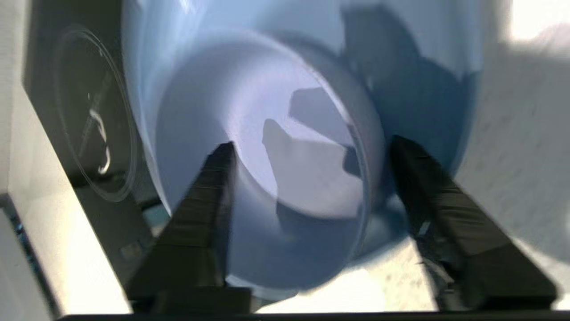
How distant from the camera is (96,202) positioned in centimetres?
43.0

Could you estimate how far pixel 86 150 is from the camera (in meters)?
0.41

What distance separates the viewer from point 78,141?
0.42 m

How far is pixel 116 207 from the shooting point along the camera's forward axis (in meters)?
0.39

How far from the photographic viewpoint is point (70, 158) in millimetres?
453
